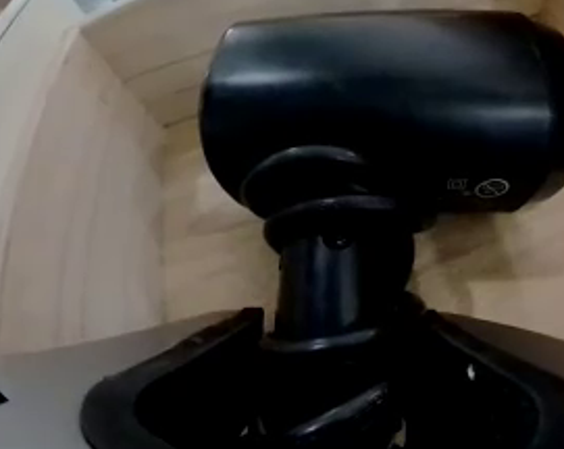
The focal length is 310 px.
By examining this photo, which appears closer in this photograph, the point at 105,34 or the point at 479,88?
the point at 479,88

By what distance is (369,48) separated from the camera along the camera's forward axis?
7.5 cm

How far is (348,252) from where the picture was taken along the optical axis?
0.084 meters

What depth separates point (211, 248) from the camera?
0.468ft

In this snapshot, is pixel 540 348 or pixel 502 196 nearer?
pixel 540 348

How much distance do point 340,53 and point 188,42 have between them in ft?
0.283

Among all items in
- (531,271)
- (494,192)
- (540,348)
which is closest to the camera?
(540,348)

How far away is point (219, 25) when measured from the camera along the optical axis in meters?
0.122

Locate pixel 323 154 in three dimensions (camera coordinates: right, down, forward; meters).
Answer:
(0.011, -0.018, 0.081)

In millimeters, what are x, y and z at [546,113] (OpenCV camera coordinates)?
(72, -28, 64)

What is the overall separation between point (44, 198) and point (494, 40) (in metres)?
0.151

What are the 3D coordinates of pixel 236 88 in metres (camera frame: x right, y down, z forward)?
(-0.014, -0.038, 0.084)

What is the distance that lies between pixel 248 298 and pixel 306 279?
0.052 m

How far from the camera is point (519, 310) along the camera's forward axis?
4.05 inches

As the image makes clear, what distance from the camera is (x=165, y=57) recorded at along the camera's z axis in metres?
0.132

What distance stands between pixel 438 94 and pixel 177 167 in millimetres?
131

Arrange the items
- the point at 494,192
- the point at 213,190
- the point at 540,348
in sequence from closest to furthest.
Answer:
the point at 540,348, the point at 494,192, the point at 213,190

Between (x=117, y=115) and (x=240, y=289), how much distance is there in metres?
0.097

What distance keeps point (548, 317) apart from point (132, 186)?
0.603ft

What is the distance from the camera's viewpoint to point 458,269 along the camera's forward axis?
4.53 inches

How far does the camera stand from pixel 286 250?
0.093 m

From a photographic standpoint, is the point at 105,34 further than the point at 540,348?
Yes

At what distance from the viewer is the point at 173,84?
146 mm
